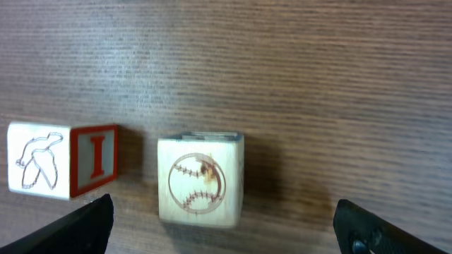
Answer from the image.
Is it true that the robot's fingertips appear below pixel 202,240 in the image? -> no
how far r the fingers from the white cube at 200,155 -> 31 mm
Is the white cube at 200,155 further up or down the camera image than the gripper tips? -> up
